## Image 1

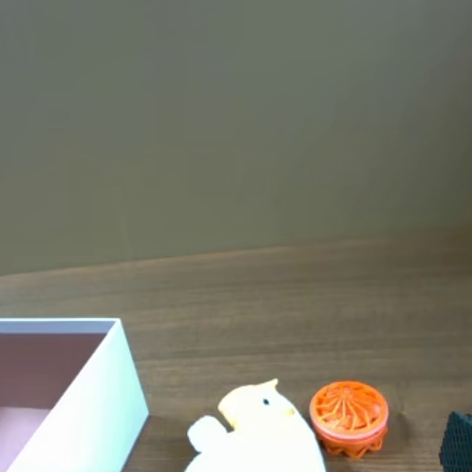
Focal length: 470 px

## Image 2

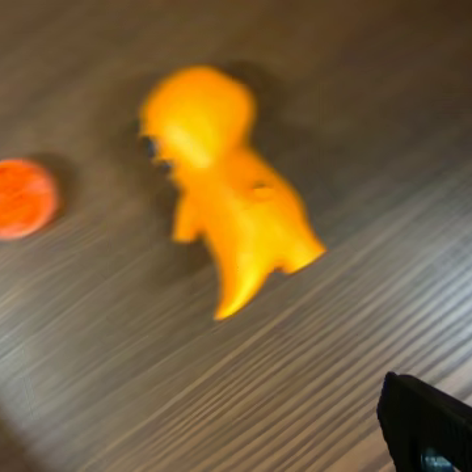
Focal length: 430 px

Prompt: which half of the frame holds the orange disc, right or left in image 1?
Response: right

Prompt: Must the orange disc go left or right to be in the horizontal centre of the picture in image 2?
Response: right

